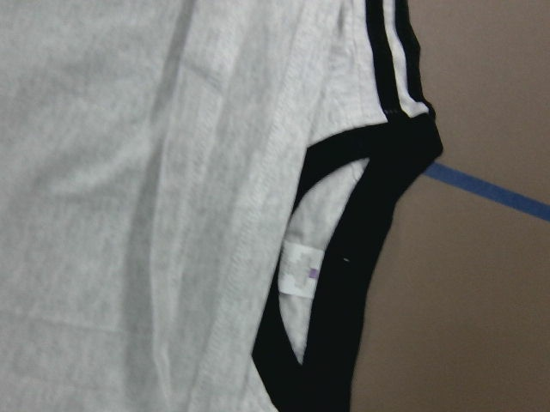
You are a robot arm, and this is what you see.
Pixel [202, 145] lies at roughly 20.0 cm from the camera.
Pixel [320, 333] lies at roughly 20.5 cm from the camera.
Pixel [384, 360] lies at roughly 21.4 cm from the camera.
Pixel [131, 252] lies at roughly 18.7 cm from the camera.
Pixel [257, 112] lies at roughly 20.9 cm from the camera.
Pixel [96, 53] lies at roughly 19.3 cm from the camera.
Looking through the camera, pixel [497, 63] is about 25.0 cm away.
